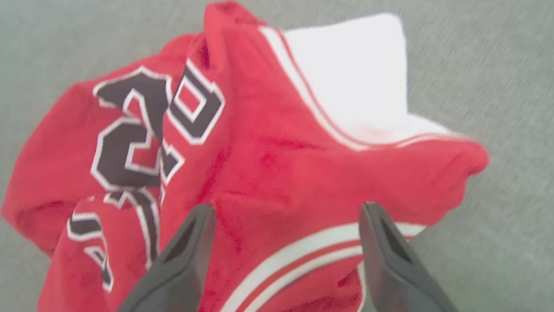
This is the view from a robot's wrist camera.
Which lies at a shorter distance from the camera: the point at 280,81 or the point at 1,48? That would be the point at 280,81.
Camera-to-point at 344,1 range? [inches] I'd say 11 in.
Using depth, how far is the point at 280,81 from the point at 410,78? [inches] Close to 4 in.
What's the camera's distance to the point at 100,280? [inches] Estimated at 7 in.
